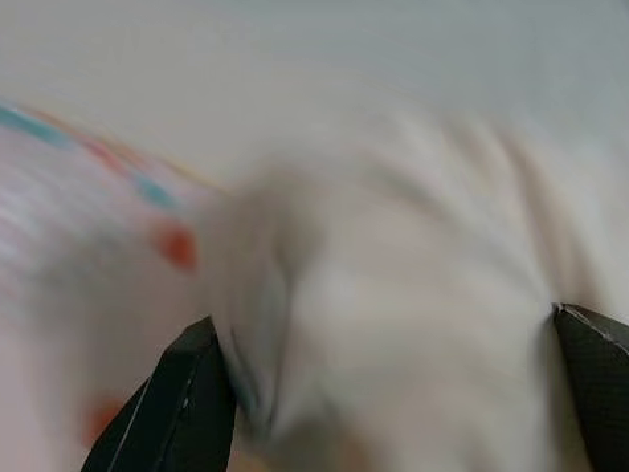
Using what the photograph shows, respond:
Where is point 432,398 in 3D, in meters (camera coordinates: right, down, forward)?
(0.019, 0.026, 0.085)

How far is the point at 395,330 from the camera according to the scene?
0.284 ft

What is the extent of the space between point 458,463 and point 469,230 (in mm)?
41

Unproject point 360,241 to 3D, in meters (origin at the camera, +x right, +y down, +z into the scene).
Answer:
(0.008, 0.001, 0.092)

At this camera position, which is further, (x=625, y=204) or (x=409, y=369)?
(x=625, y=204)

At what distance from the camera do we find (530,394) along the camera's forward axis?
88mm

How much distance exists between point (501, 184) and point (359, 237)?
41 millimetres

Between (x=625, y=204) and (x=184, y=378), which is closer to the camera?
(x=184, y=378)

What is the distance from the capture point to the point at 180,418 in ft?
0.25

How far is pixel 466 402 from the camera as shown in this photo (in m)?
0.09

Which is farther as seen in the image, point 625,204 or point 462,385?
point 625,204

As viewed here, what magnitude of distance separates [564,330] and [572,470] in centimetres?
2.4

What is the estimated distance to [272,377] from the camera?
3.50 inches

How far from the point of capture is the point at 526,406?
87 mm

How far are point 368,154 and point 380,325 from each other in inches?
1.42

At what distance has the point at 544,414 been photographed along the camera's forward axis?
0.09 metres

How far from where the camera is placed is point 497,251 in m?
0.10

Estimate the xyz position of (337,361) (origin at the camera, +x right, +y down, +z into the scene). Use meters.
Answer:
(0.004, 0.020, 0.085)

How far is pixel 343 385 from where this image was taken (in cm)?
8.5

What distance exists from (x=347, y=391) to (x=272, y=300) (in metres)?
0.02
